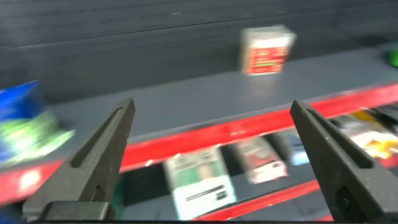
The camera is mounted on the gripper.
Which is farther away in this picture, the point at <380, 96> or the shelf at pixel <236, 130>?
The point at <380, 96>.
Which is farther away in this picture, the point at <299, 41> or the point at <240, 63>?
The point at <299, 41>.
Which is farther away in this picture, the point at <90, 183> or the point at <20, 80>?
The point at <20, 80>.
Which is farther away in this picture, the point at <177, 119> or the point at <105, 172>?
The point at <177, 119>.
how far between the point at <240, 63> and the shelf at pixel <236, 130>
20.4 centimeters.
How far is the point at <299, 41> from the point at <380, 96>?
24.6 centimeters.
